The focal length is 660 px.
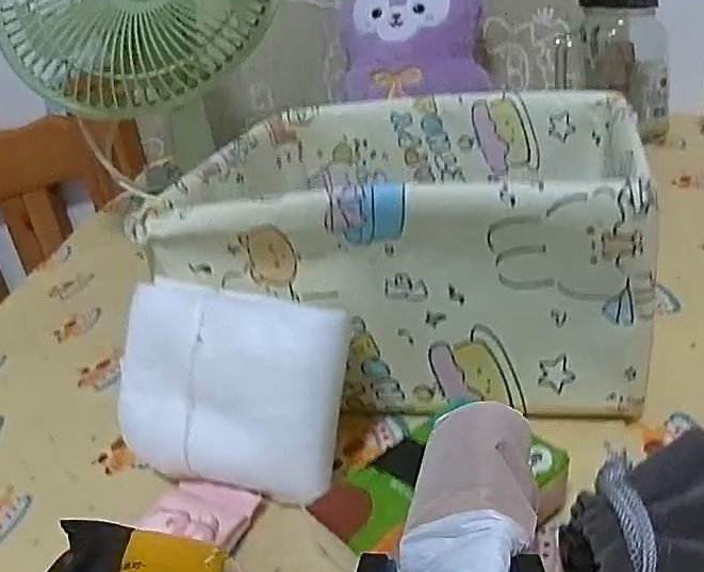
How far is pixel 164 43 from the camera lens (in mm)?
437

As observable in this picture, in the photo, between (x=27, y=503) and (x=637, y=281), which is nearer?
(x=637, y=281)

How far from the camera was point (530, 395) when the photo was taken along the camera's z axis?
24.3 cm

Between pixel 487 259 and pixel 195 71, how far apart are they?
338mm

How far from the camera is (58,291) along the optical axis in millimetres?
492

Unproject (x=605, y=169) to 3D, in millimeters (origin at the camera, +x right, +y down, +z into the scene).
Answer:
(128, -64, 320)

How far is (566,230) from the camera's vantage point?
0.679ft

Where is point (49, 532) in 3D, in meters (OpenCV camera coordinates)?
(-0.135, 0.099, 0.250)

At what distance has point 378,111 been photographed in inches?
14.17

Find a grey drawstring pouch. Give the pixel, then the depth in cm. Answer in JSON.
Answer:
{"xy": [666, 533], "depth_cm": 14.8}

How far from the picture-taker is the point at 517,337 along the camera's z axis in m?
0.233

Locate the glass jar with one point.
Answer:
(631,49)

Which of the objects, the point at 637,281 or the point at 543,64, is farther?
the point at 543,64

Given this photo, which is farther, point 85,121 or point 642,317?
point 85,121

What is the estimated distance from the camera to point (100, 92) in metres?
0.446

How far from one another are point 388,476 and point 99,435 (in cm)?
17.2

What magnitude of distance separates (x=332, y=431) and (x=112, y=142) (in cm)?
63.0

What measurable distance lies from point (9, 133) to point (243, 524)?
2.430ft

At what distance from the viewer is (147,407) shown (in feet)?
0.790
